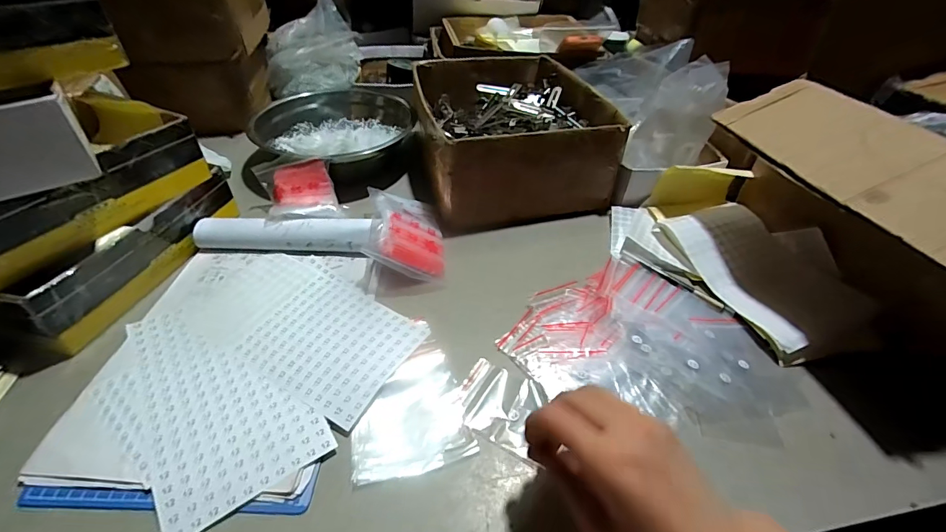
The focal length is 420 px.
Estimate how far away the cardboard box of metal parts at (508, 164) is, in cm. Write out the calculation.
Opposite edges: (418, 138), (627, 138)
Actual size: about 33.0 cm
Apparent size = 627 - 418 = 209 px
Depth = focal length * actual size / apparent size = 420 * 33.0 / 209 = 66.3 cm
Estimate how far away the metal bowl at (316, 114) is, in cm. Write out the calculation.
Opposite edges: (246, 134), (412, 134)
Actual size: about 26.4 cm
Apparent size = 412 - 246 = 166 px
Depth = focal length * actual size / apparent size = 420 * 26.4 / 166 = 66.8 cm
